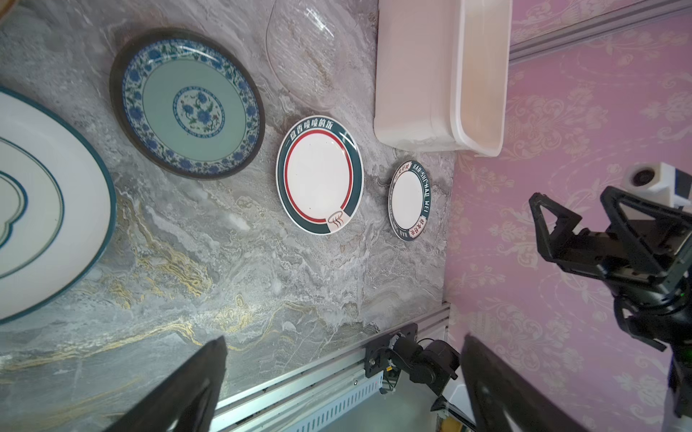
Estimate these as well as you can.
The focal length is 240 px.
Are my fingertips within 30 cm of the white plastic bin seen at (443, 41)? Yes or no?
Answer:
No.
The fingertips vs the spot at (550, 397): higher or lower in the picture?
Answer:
Higher.
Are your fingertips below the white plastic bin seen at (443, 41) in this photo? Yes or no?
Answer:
Yes.
